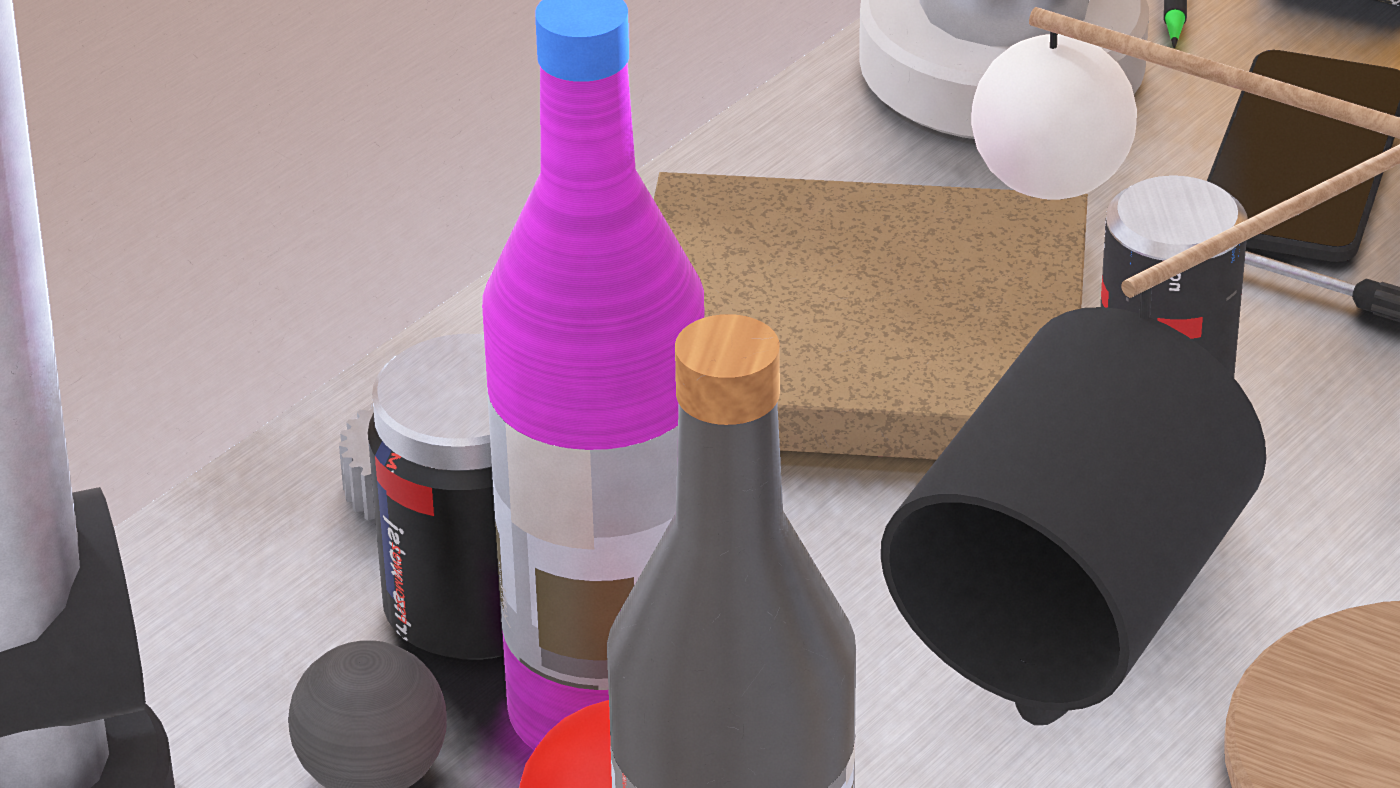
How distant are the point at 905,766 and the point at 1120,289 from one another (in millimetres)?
199

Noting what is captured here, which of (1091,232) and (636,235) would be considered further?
(1091,232)

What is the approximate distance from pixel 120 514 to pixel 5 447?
4.273 ft

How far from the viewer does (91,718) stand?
1.305 meters

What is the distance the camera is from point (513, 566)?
4.417 feet

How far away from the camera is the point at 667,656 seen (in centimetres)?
113.0

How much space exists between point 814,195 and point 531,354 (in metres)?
0.377

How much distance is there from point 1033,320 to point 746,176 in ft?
0.516

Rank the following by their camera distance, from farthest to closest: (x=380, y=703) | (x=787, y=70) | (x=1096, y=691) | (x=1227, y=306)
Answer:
1. (x=787, y=70)
2. (x=1227, y=306)
3. (x=380, y=703)
4. (x=1096, y=691)

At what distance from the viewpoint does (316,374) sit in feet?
8.513

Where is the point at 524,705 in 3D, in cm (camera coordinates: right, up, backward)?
(-6.4, -11.3, -138.6)

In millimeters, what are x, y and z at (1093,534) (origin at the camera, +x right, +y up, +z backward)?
(109, -39, -1056)

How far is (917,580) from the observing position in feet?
3.653

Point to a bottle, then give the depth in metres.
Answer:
(731, 601), 1.119 metres

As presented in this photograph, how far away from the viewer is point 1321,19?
5.833ft

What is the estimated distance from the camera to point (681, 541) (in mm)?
1123

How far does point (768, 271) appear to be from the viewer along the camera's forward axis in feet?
5.208

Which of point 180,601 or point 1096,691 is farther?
point 180,601
